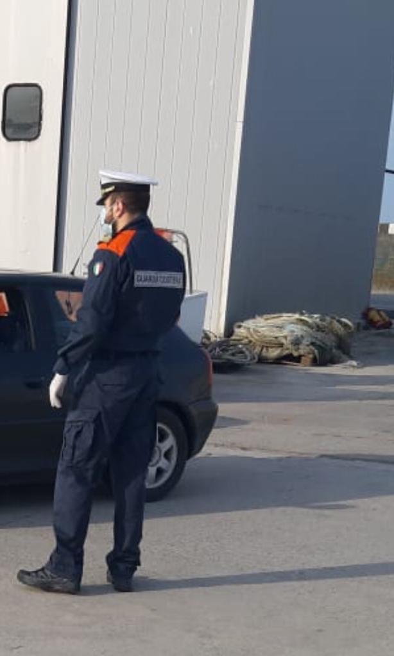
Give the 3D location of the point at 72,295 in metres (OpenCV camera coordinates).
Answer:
(-0.78, -0.21, 7.79)

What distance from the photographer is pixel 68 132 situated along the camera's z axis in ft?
61.9

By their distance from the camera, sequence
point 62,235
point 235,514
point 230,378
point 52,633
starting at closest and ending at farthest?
point 52,633, point 235,514, point 230,378, point 62,235

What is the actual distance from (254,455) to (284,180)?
34.2ft

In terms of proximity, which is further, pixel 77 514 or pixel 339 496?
pixel 339 496

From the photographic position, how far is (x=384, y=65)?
2255 centimetres

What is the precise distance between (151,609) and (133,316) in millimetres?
1370

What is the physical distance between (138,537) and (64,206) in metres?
13.4

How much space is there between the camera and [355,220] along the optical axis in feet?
73.4

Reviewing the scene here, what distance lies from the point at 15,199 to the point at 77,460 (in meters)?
13.8

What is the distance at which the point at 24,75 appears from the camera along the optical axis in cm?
1895

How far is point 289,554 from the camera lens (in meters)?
6.87

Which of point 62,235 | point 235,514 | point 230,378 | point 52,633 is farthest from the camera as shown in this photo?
point 62,235

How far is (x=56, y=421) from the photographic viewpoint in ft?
24.5

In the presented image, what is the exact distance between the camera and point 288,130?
19688mm

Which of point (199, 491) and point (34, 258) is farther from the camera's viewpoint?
point (34, 258)

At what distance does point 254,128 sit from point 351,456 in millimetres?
9403

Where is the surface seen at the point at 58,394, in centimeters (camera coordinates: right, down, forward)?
(-65, 31, 579)

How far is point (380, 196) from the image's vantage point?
23.3 m

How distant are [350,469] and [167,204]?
9677 millimetres

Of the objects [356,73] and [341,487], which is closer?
[341,487]

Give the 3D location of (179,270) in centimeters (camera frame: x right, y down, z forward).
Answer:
(-8, -27, 591)

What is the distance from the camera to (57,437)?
7.49 m
